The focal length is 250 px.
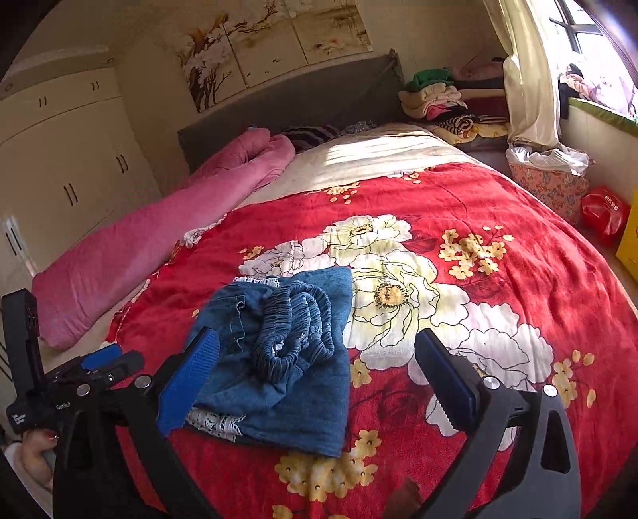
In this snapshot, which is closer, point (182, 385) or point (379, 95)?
point (182, 385)

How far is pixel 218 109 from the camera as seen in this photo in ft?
6.08

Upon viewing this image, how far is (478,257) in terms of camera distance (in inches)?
10.29

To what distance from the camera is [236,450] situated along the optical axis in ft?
0.55

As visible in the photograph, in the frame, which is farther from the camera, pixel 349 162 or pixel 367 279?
pixel 349 162

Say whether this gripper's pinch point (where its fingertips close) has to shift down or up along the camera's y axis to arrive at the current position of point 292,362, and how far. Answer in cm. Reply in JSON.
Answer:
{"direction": "down", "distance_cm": 4.1}

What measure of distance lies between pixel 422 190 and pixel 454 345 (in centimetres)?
37.3

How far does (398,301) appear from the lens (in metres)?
0.26

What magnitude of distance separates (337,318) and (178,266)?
474mm

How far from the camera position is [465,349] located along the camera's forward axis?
0.599 feet

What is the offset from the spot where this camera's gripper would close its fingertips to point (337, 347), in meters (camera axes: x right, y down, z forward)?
(0.018, 0.041, 0.086)

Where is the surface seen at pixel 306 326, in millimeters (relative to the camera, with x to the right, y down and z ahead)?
(-9, 58, 215)

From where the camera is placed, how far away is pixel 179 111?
6.339ft

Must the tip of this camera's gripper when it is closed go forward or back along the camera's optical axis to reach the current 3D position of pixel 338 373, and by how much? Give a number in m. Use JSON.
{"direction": "forward", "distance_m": 0.066}

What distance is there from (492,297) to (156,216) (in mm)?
840

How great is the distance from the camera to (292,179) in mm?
916

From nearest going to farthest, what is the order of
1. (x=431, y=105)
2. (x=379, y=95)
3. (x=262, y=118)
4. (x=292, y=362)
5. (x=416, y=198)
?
1. (x=292, y=362)
2. (x=416, y=198)
3. (x=431, y=105)
4. (x=379, y=95)
5. (x=262, y=118)

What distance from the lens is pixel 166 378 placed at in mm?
68

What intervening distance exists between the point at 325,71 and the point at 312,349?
2.14 m

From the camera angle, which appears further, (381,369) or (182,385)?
(381,369)

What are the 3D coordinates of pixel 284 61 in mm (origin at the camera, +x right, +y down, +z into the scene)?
(-288, -1794, 1626)

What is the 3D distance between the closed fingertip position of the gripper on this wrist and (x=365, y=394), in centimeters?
10.2

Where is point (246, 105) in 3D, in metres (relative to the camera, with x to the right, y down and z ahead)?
(-0.624, -1.391, 1.781)

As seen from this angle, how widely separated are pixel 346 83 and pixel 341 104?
20.1 centimetres

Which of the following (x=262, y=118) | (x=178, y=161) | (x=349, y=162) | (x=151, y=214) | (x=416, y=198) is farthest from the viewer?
(x=178, y=161)

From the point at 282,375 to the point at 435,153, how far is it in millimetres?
804

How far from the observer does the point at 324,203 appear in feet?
1.88
